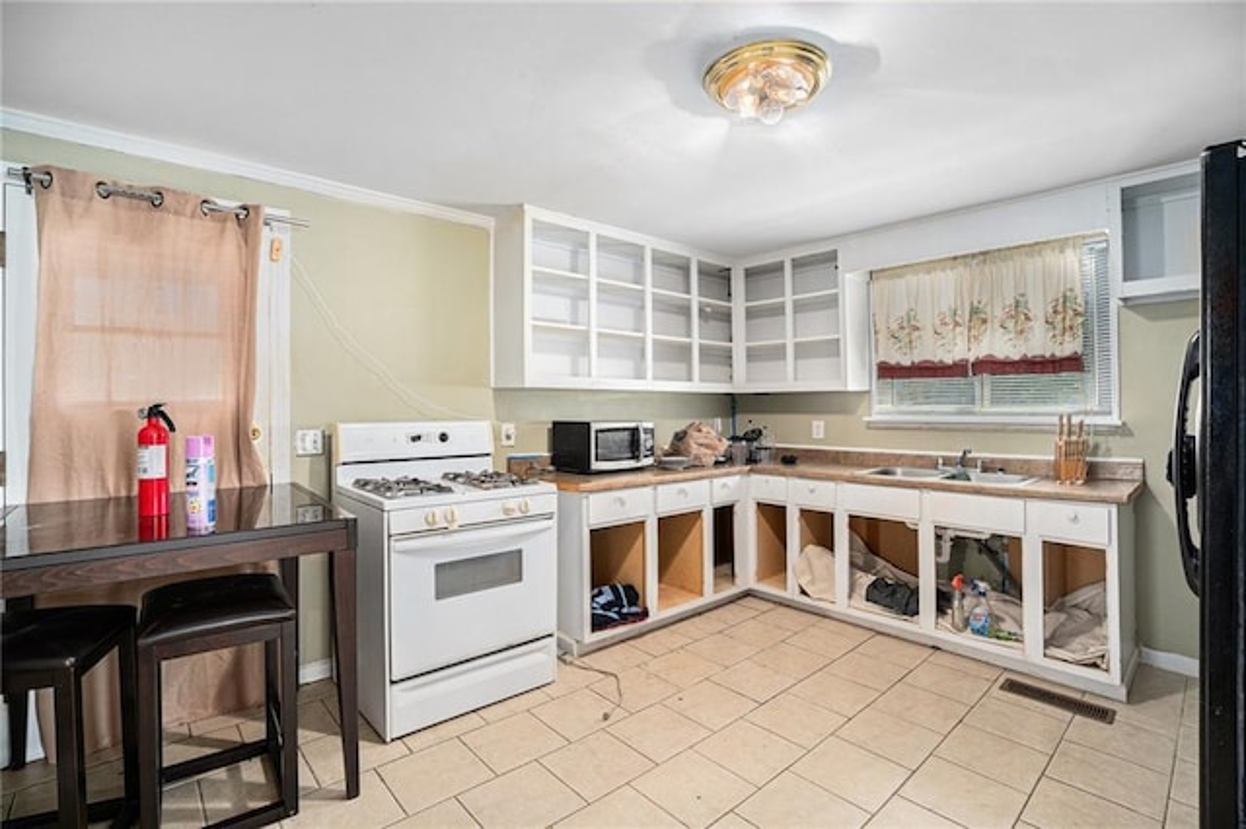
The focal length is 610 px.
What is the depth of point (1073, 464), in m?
2.883
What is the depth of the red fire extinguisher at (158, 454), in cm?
202.3
